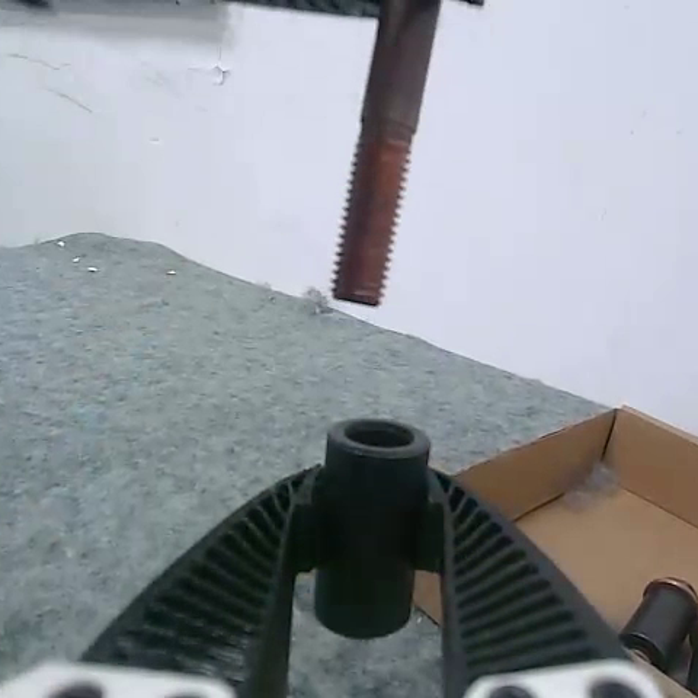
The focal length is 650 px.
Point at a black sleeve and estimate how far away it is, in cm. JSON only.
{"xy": [370, 525], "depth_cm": 11.4}
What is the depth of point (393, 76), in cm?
9.9
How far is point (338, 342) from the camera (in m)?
0.510
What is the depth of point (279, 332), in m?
0.512
